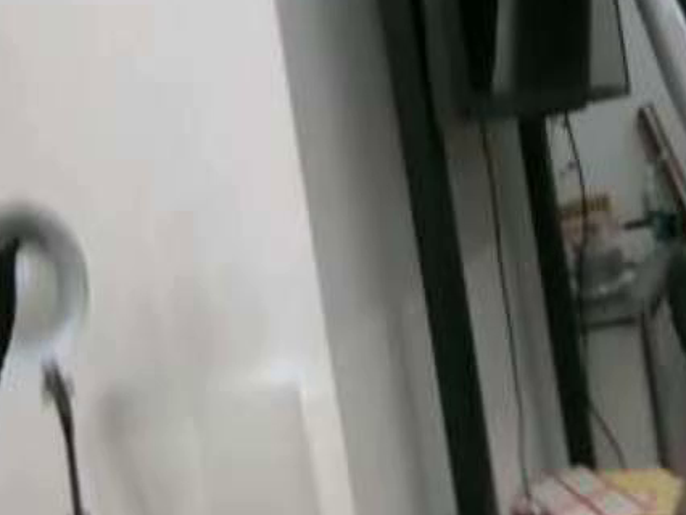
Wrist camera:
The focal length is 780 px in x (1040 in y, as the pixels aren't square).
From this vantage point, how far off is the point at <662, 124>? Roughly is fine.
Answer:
Roughly 254 centimeters from the viewpoint.
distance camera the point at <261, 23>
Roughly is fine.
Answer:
Approximately 86 centimeters.
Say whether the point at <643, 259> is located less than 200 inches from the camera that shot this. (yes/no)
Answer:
Yes.
